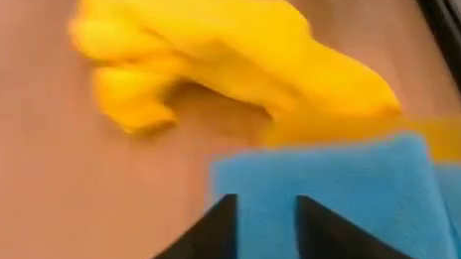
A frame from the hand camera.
How far does the TCP still need to travel forward to reach the level of the folded teal towel at pixel [345, 186], in mm?
Answer: 40 mm
Which side of the fingers is the folded teal towel at pixel [345, 186] on, and how far over, in mm?
Answer: right: 40 mm
